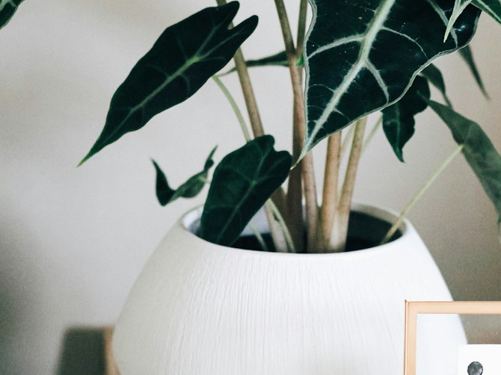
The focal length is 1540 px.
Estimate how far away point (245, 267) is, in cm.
89.6
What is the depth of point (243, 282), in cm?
89.3
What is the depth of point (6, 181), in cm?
112.2
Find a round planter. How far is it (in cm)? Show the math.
Position in the image: (286, 358)
Edges: (117, 361), (453, 355)
Apparent size = sqrt((453 - 117)^2 + (361 - 355)^2) = 336 px
True size: about 19.5 cm
Distance from the camera = focal length * true size / apparent size = 1540 * 19.5 / 336 = 89.4 cm
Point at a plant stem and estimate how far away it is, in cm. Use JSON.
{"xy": [292, 75], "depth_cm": 93.2}
